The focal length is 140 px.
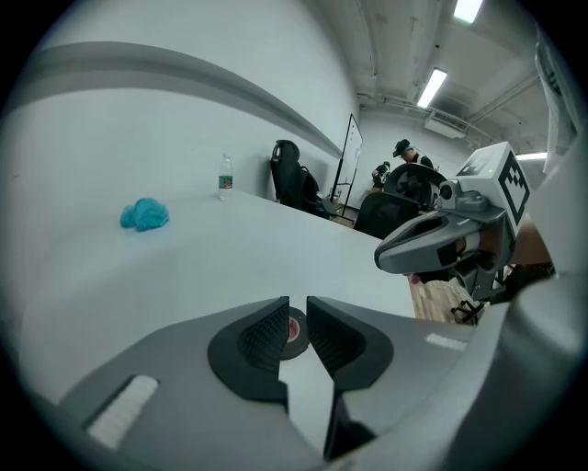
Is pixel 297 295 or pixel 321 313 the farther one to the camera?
pixel 297 295

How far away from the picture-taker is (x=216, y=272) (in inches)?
9.57

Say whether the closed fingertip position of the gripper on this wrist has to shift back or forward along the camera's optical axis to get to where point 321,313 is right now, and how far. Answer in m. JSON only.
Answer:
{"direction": "back", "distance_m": 0.029}

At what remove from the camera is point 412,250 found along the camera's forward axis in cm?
10.4

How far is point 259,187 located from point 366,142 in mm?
3687

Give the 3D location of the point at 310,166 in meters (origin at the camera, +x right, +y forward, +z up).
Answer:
(0.195, 1.979, 1.016)

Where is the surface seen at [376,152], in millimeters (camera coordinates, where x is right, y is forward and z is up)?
(2180, 3208, 2229)

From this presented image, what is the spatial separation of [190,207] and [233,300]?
0.49 meters

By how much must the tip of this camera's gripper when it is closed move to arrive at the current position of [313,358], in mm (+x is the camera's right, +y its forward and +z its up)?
(14, 35, -112)

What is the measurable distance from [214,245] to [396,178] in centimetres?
69.8

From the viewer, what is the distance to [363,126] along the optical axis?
122.26 inches

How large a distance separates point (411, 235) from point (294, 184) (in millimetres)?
1022

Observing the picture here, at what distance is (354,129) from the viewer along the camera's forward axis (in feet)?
4.90

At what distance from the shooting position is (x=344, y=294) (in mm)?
253

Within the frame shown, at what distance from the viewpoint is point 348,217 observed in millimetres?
3381

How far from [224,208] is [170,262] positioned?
0.35 m

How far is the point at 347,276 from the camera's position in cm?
30.4

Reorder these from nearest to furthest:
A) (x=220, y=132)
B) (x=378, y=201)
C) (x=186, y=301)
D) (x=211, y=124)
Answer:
(x=186, y=301) < (x=378, y=201) < (x=211, y=124) < (x=220, y=132)

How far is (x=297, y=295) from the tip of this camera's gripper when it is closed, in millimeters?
140

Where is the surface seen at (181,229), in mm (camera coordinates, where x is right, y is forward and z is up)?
(-343, 341, 10)

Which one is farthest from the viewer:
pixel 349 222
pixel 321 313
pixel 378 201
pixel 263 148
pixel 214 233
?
pixel 349 222

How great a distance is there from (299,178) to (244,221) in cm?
74.0

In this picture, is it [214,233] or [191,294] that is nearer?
[191,294]

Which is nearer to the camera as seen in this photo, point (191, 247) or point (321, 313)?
point (321, 313)

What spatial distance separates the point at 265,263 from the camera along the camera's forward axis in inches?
11.70

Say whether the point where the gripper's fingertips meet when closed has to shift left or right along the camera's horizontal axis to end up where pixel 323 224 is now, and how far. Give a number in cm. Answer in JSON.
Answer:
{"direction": "right", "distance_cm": 10.1}

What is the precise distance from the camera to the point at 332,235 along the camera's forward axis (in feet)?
1.57
